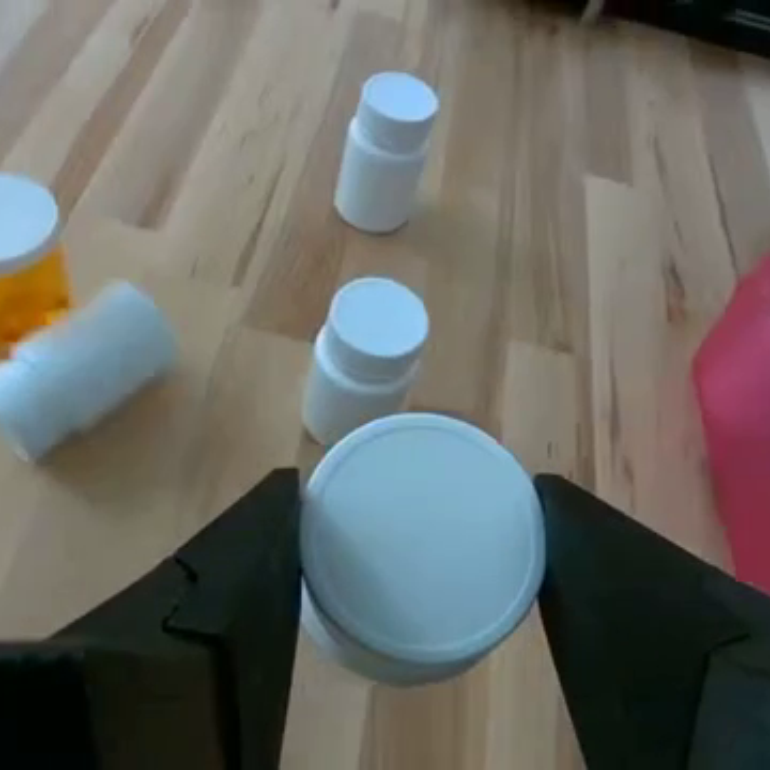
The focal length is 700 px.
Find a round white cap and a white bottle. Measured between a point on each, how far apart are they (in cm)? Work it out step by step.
Round white cap: pixel (424, 527), depth: about 9.6 cm
White bottle: pixel (398, 103), depth: about 31.3 cm
Gap in the image plane: about 14.9 cm
Depth gap = 31.3 - 9.6 = 21.7 cm
Total distance = sqrt(gap in the image plane^2 + depth gap^2) = sqrt(14.9^2 + 21.7^2) = 26.3 cm
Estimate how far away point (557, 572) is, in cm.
9.3
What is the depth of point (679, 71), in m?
0.513
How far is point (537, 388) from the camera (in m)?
0.331
